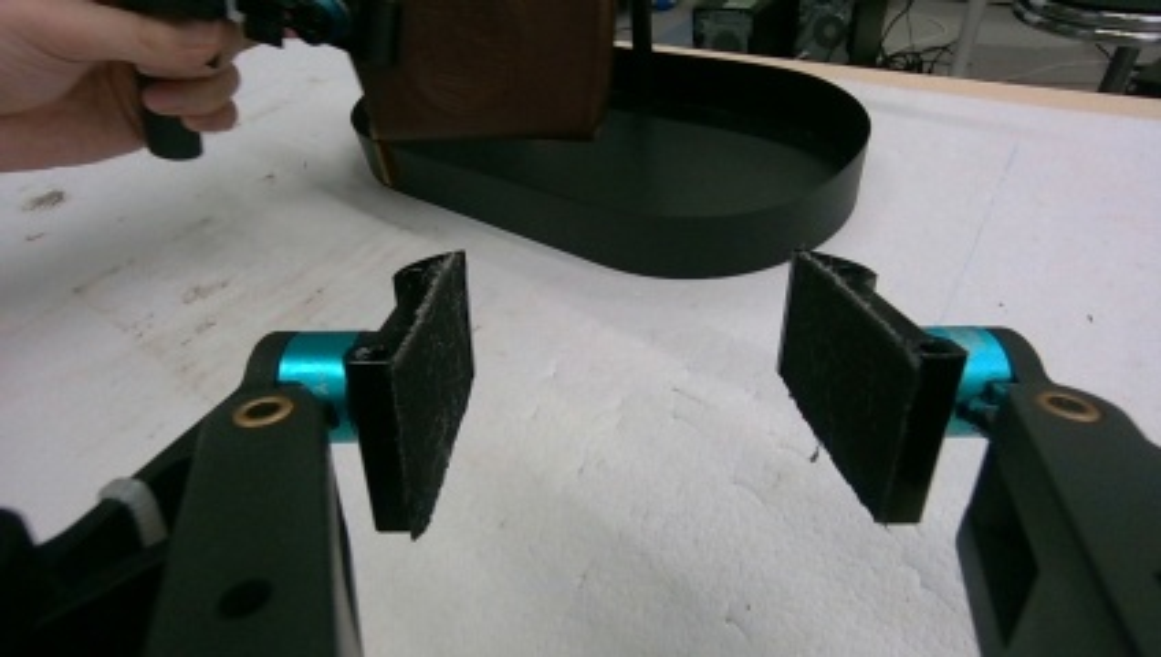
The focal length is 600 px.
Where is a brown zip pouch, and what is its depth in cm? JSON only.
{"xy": [496, 75], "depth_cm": 23.7}
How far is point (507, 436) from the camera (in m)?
0.19
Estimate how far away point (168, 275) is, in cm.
30.0
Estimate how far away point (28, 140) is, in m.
0.27
